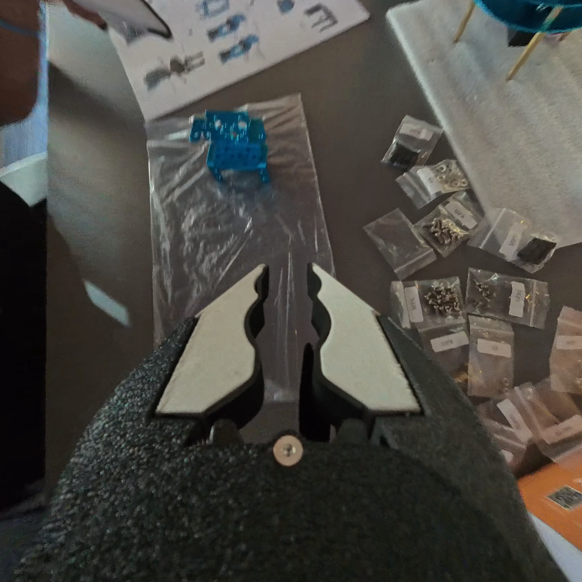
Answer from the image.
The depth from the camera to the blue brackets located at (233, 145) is 24 cm.
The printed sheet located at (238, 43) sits 30 cm from the camera.
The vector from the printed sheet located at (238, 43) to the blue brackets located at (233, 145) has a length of 17 cm.
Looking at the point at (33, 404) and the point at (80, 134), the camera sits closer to the point at (33, 404).
